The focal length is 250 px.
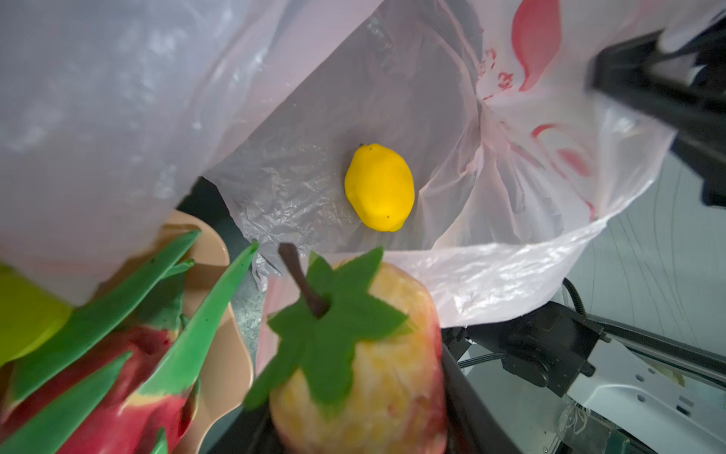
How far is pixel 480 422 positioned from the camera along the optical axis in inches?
2.43

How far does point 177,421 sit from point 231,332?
5.0cm

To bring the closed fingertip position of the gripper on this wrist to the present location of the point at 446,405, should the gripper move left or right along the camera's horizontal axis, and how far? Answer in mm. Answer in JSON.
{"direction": "right", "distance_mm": 25}

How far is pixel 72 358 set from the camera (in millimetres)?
115

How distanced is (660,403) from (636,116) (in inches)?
10.72

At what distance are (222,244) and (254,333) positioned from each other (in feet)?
0.380

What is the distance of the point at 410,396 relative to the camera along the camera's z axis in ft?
0.210

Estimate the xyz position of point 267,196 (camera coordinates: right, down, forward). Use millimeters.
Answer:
(-85, -21, 232)

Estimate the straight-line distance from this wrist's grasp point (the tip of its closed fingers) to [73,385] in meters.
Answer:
0.129

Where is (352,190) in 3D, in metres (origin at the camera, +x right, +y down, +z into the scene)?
(-0.008, -0.029, 0.254)

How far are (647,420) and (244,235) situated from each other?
1.298 ft

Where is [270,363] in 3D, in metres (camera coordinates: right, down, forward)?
(-0.026, 0.038, 0.073)

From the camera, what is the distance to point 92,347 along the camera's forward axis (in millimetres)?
124

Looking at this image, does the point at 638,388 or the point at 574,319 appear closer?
the point at 638,388

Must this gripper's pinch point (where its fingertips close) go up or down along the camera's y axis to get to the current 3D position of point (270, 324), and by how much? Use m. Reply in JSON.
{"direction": "up", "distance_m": 0.021}

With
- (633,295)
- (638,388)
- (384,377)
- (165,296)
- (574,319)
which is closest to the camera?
(384,377)

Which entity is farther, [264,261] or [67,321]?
[264,261]

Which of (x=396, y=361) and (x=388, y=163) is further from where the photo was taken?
(x=388, y=163)

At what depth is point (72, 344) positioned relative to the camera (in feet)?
0.383

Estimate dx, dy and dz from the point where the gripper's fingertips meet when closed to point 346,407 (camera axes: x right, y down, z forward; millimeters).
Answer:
(-3, -9, -35)

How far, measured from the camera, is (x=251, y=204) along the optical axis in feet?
0.742

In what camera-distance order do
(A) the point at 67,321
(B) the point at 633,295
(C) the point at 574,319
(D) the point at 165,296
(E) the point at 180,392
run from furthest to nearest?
(B) the point at 633,295, (C) the point at 574,319, (D) the point at 165,296, (E) the point at 180,392, (A) the point at 67,321

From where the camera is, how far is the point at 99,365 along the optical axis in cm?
12.0

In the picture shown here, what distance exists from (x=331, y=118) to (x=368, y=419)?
24.5 cm

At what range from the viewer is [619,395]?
239mm

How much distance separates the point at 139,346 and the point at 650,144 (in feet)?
0.843

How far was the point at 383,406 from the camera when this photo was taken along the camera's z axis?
61 mm
